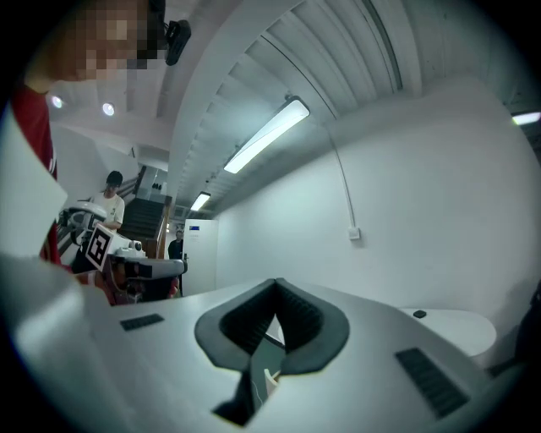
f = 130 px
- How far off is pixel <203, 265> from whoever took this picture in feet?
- 7.9ft
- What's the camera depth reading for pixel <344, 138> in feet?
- 3.6ft
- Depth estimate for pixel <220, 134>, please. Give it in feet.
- 4.6ft
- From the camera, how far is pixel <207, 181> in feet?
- 8.0ft
